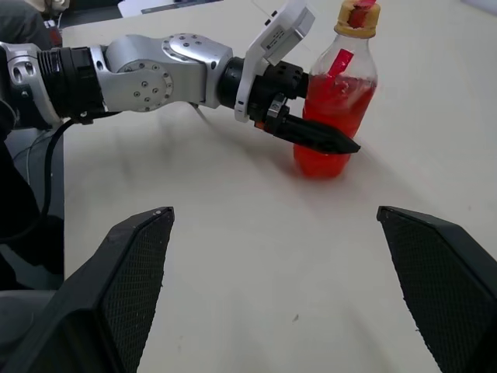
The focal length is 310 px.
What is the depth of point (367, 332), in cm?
21.6
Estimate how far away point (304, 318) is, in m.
0.225
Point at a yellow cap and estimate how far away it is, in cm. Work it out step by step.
Position in the image: (359, 15)
Endpoints: (339, 13), (377, 21)
Size in pixels = sqrt((377 - 339)^2 + (21 - 13)^2) = 39 px
Actual size: about 2.8 cm
Depth = focal length * actual size / size in pixels = 310 * 2.8 / 39 = 22.3 cm
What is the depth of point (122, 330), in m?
0.064
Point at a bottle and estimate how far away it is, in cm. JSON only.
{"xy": [342, 77], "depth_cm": 23.9}
